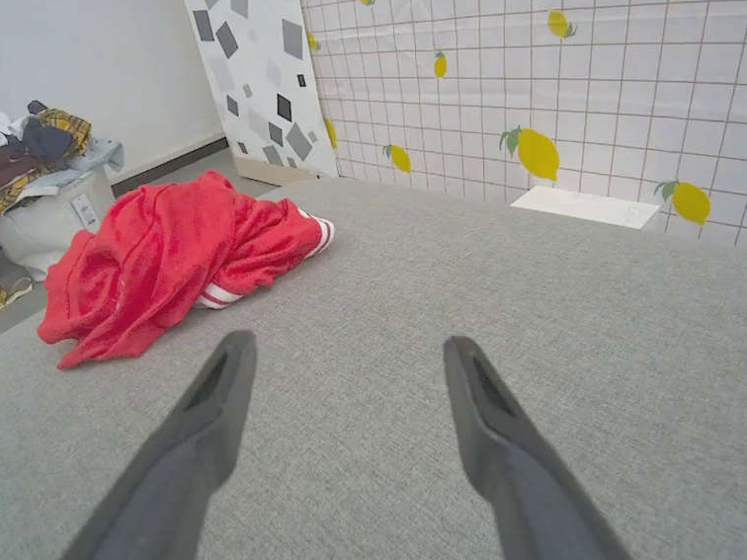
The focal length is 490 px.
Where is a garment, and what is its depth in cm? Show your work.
Position in the image: (162, 261)
Endpoints: (137, 188), (199, 305)
Size in the image = √((199 − 137)² + (305 − 188)²) = 132 px
Physical size ≈ 9.9 cm
Distance from the camera = focal length × physical size ÷ size in the image = 490 × 9.9 ÷ 132 = 36.8 cm
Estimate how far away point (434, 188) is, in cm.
113.4
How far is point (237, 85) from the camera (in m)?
1.49
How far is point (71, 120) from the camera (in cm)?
133.5
